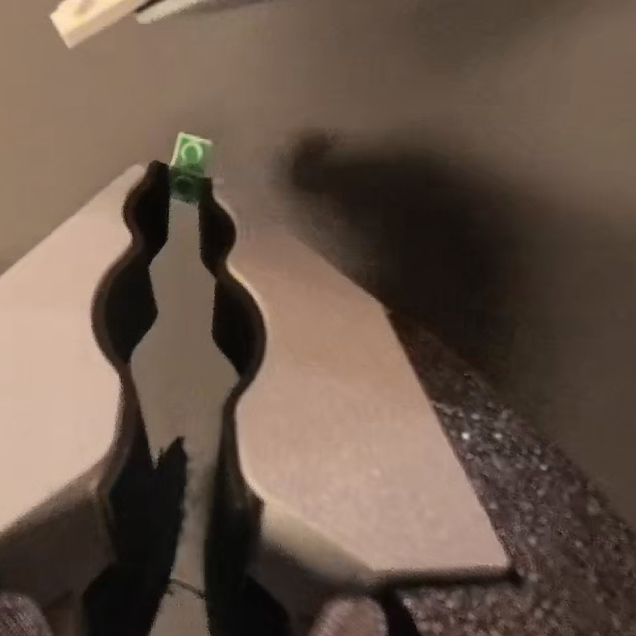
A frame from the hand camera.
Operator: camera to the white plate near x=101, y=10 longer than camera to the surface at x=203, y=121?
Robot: no
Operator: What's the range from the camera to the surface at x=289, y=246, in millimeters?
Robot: about 111 millimeters
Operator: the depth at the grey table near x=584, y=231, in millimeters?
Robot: about 170 millimeters
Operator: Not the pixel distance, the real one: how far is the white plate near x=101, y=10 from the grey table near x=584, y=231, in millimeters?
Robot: about 120 millimeters
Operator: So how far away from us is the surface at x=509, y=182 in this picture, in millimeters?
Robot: about 174 millimeters
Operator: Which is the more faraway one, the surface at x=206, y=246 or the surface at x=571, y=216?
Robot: the surface at x=571, y=216
